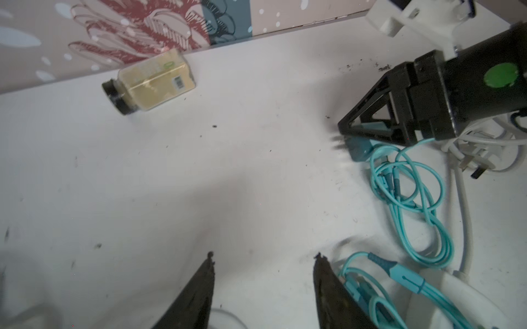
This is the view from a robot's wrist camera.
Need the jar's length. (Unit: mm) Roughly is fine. At its longest, the jar measures roughly 105 millimeters.
